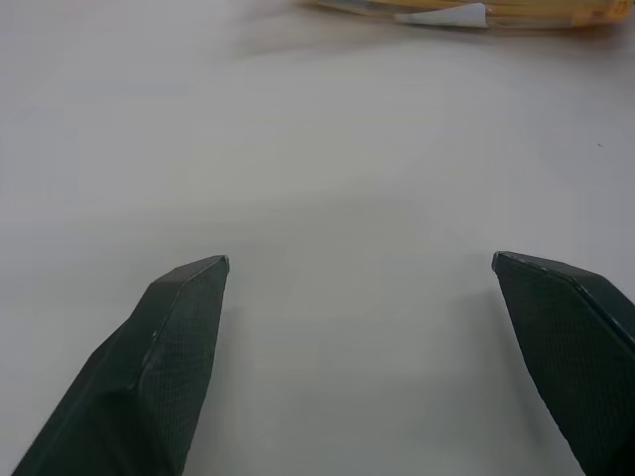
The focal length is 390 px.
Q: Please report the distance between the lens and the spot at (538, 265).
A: 8.2 centimeters.
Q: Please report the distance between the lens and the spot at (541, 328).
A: 7.9 centimeters.
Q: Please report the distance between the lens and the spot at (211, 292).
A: 8.9 centimeters.
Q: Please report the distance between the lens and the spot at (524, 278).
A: 8.6 centimeters.
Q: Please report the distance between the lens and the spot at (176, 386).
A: 6.6 centimeters.
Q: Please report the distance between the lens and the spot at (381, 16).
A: 20.8 centimeters.
